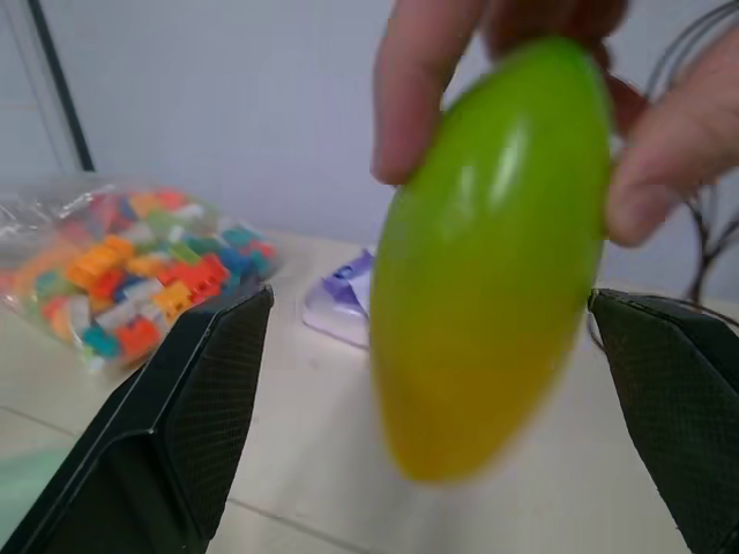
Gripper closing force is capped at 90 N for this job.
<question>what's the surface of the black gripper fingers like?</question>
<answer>The inner faces have a fine grid-like texture.</answer>
<question>Which lies at the greater depth: the spot at pixel (146, 316) or the spot at pixel (665, 185)?</question>
<answer>the spot at pixel (146, 316)</answer>
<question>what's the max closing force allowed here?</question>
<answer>90 N</answer>
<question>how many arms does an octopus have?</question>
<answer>eight</answer>
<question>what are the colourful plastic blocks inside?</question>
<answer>a clear plastic bag</answer>
<question>I'd like the distance from the camera to the spot at pixel (128, 328). In millimeters, please. Roughly is fine.</question>
<answer>407 millimeters</answer>
<question>In this picture, how far from the camera is the fruit at (490, 255) in millimeters? Roughly is fine.</question>
<answer>86 millimeters</answer>
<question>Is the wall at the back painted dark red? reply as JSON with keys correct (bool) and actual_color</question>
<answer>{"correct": false, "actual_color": "pale grey-white"}</answer>
